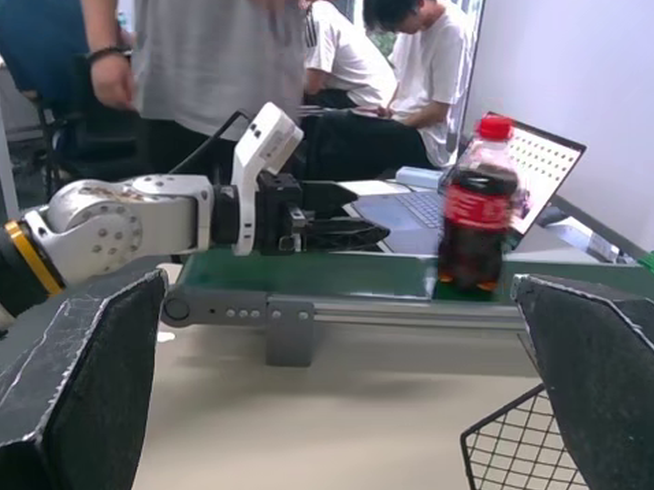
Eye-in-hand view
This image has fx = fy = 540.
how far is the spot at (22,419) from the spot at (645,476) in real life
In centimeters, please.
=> approx. 7.6 cm
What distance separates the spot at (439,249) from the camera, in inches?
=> approx. 20.8 in
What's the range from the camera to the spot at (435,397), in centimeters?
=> approx. 46.7 cm
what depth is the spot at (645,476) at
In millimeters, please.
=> approx. 72 mm
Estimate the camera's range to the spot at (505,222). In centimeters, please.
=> approx. 49.4 cm
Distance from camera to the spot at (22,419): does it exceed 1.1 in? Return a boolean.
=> true
